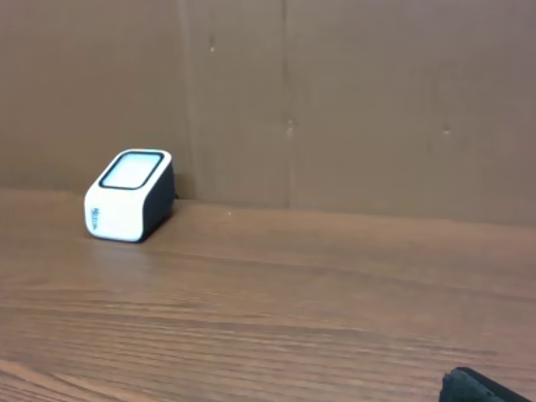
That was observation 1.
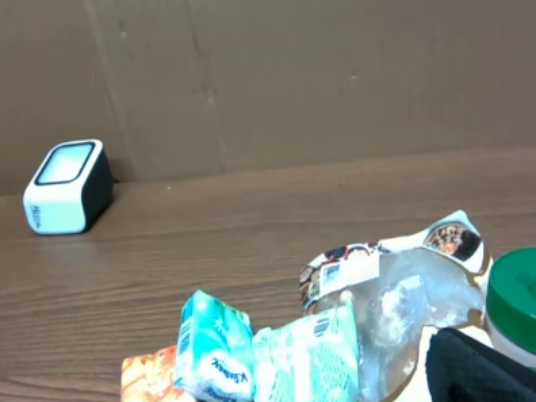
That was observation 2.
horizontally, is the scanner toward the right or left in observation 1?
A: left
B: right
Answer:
A
